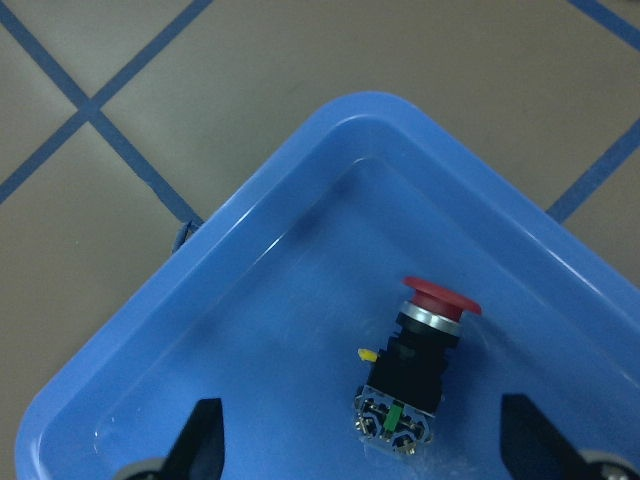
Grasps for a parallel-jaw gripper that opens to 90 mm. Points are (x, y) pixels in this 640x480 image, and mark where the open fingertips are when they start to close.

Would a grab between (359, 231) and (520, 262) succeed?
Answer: No

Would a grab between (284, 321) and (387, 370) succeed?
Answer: No

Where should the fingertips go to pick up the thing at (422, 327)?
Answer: [[342, 335], [467, 390]]

